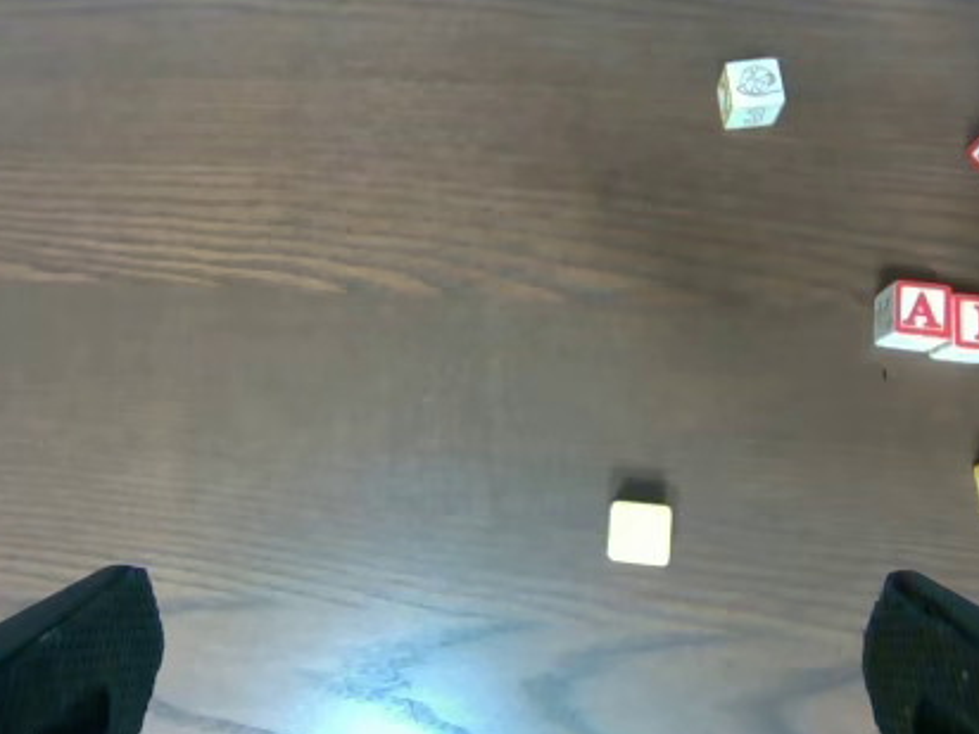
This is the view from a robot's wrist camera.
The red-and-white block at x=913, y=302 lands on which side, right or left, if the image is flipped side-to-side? left
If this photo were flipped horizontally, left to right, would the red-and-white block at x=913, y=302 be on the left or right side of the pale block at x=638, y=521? left
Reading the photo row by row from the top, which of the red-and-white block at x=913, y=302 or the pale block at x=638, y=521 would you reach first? the red-and-white block
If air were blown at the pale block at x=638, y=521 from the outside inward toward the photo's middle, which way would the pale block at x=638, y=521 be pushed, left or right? left
